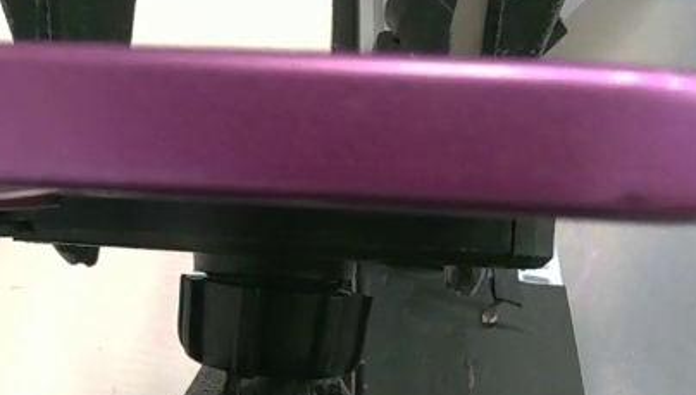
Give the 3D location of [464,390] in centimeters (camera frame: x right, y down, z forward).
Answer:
(6.2, 10.5, 40.7)

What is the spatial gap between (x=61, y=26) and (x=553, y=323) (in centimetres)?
38.1

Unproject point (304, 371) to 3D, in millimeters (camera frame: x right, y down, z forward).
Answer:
(-7, 26, 108)

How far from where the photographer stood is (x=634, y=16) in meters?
0.648

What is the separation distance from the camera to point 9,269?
38.8 cm

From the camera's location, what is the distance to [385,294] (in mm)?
433

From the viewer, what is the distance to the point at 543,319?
44.8 cm

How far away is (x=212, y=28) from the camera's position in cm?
52.5

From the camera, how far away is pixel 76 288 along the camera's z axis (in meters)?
0.390

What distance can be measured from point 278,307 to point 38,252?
336mm

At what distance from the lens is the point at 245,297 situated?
0.105 metres

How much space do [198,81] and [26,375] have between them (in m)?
0.342

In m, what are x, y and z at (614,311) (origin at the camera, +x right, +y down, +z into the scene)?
(0.161, 0.070, 0.465)

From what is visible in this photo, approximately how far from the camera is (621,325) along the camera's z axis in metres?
0.460

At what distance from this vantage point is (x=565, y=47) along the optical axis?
600 millimetres
